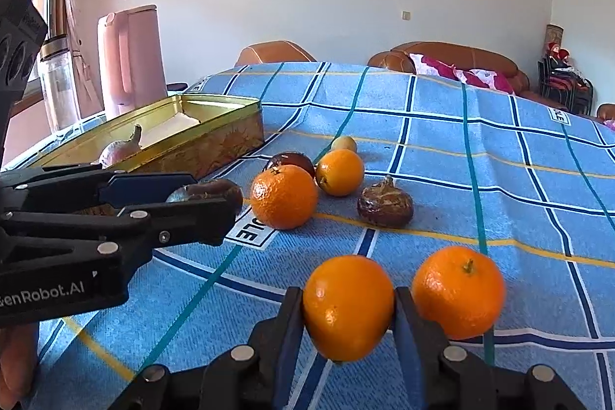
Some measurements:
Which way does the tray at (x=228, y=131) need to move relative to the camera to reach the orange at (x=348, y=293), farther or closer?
Closer.

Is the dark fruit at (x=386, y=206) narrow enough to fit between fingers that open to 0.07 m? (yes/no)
Yes.

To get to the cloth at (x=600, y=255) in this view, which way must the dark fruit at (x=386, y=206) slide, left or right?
Right.

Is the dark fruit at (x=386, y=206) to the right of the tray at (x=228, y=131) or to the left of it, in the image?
Right.

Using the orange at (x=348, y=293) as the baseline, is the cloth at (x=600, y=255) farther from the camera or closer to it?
Farther.

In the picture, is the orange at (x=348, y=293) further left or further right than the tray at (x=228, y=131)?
Right.

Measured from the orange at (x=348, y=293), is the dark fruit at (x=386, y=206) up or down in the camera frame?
Up.

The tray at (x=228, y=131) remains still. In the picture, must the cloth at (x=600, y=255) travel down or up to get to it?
Up.

